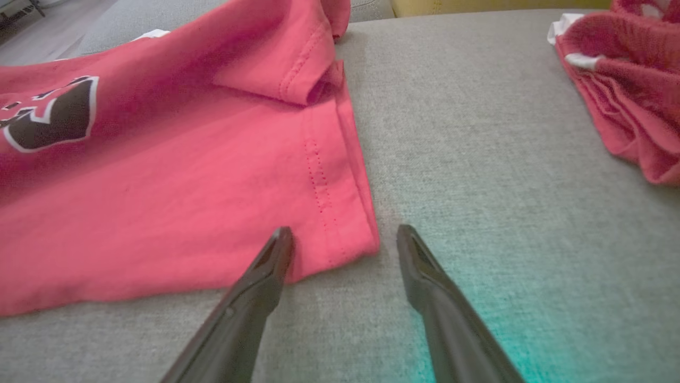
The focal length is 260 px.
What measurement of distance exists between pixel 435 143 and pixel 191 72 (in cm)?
14.2

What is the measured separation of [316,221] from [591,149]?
134 millimetres

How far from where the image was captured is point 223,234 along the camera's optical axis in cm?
10.4

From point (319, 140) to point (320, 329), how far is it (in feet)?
0.259

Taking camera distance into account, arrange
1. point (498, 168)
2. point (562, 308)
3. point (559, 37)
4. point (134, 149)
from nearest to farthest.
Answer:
point (562, 308), point (498, 168), point (134, 149), point (559, 37)

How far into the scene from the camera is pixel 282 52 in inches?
5.61

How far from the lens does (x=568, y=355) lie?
0.078 m

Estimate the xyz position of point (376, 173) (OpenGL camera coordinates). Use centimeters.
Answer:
(1.6, 1.8, -12.0)

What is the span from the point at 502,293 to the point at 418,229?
36 mm

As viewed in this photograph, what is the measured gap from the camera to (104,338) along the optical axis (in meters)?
0.091

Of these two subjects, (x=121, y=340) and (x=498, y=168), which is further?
(x=498, y=168)

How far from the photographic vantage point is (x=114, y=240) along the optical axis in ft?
0.352

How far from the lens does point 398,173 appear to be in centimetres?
11.9

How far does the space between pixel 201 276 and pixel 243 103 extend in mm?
103

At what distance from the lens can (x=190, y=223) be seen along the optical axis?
0.354 ft

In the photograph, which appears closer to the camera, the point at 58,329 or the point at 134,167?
the point at 58,329

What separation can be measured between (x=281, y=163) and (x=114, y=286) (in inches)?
3.20

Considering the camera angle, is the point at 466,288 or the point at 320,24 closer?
the point at 466,288

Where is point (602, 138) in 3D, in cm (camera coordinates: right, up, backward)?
(12.8, 3.7, -12.2)

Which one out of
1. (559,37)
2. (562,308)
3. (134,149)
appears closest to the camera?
(562,308)

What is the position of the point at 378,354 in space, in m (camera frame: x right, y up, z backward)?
(0.012, -0.045, -0.082)

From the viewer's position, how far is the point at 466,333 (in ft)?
0.208

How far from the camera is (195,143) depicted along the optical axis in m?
0.137
